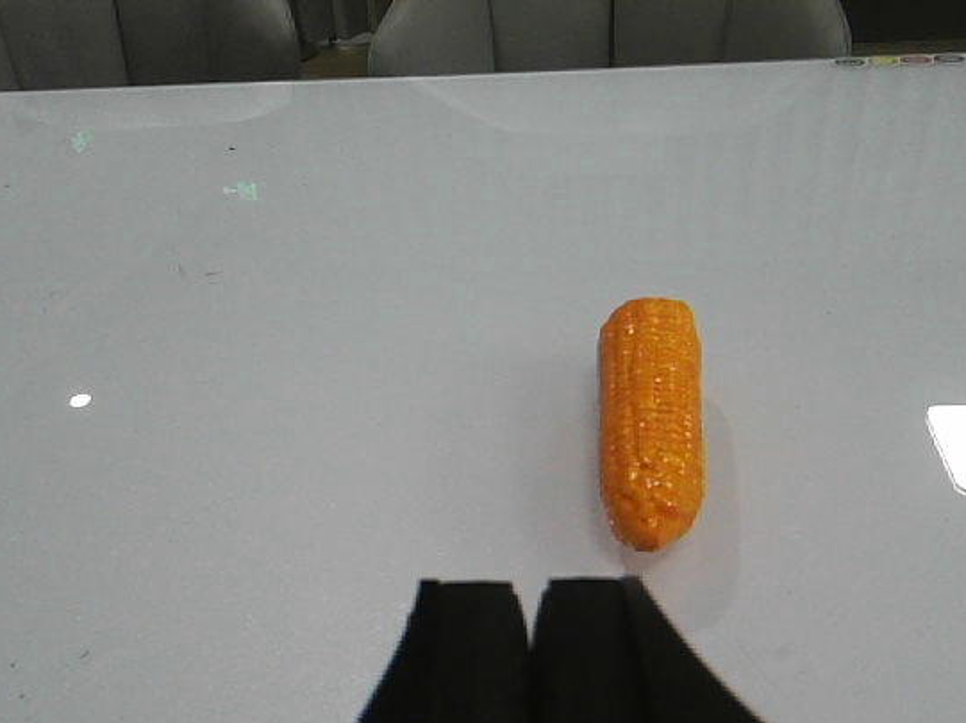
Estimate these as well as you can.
Q: Set the gripper width for the corn: how wide is it? Round it. Reply in plain English.
A: My estimate is 4 centimeters.
Q: Please report the distance between the lens and the corn. Round it. Reply in plain English.
A: It's 31 centimeters away.
